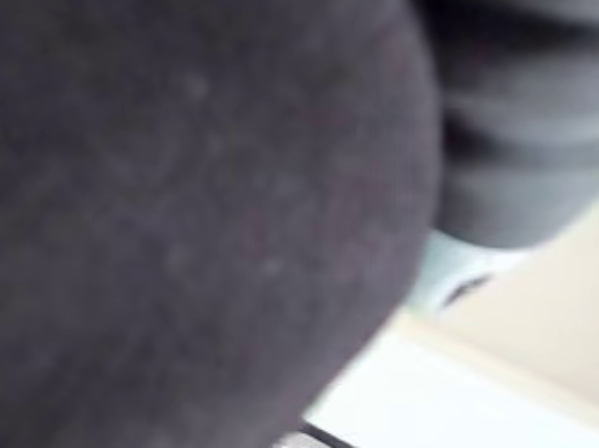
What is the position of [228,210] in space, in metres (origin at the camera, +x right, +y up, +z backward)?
(-0.006, 0.001, -0.048)

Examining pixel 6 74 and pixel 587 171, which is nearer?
pixel 6 74

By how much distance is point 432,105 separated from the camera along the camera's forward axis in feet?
0.212

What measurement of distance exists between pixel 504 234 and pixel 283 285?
0.043 metres

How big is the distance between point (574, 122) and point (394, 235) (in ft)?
0.075

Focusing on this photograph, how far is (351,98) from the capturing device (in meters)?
0.054

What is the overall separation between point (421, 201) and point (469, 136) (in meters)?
0.011

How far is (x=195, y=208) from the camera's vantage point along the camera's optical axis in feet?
0.147

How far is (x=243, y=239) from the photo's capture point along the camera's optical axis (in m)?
0.050

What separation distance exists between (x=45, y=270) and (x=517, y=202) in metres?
0.059

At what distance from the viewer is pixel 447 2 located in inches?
2.42

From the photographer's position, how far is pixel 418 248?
6.7 centimetres

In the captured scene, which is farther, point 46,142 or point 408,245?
point 408,245

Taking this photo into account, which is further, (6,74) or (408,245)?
(408,245)

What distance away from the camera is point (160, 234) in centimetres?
4.4

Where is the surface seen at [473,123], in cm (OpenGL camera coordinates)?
(2.1, 1.2, -6.9)

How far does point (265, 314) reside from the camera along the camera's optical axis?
5.2 cm

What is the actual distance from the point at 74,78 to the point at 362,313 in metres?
0.038

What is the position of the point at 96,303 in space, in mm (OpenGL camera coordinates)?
(-16, -6, -43)

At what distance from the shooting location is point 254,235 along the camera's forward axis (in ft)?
0.166

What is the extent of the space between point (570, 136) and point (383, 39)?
0.082 ft
